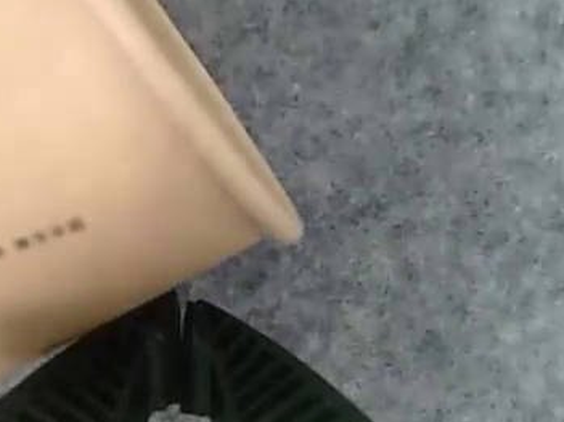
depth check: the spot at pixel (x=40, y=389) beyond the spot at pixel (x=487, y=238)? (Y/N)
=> N
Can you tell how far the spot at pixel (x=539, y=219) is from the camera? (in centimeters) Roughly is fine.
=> Somewhere near 15 centimetres.
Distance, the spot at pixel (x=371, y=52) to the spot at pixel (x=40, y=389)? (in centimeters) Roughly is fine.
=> Around 9 centimetres.
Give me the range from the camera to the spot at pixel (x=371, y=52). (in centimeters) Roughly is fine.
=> The depth is 15 centimetres.
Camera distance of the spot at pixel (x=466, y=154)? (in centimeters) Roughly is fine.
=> Around 15 centimetres.
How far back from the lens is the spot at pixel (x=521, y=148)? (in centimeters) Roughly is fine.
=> Approximately 15 centimetres.
